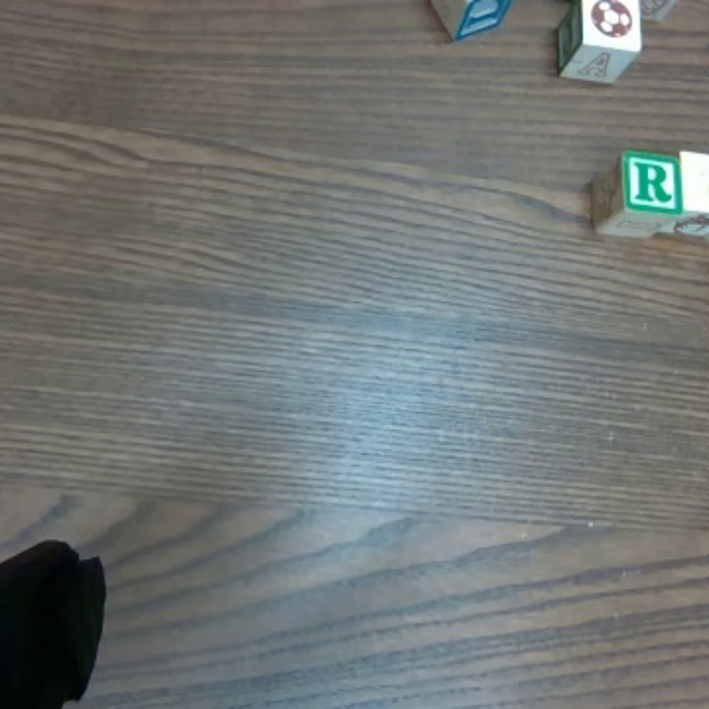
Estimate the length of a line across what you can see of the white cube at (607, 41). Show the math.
Actual size: about 4.0 cm
Edges: (558, 41), (641, 41)
Apparent size = 641 - 558 = 83 px
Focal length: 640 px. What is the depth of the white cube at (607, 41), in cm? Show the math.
Depth = focal length * actual size / apparent size = 640 * 4.0 / 83 = 30.8 cm
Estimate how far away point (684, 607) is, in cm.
29.3
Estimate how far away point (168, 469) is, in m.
0.27
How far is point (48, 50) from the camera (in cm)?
28.8
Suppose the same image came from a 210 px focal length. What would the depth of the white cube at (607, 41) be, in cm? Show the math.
Depth = focal length * actual size / apparent size = 210 * 4.0 / 83 = 10.1 cm
